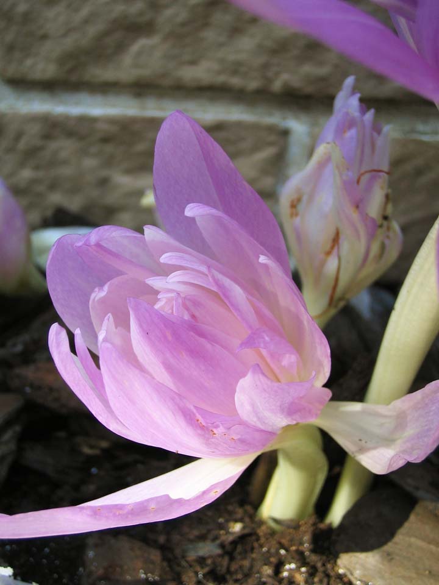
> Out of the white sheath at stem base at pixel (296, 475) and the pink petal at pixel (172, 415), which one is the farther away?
The white sheath at stem base
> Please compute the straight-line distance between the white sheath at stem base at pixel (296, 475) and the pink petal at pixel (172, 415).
5.9 cm
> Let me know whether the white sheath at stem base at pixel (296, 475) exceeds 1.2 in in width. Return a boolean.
False
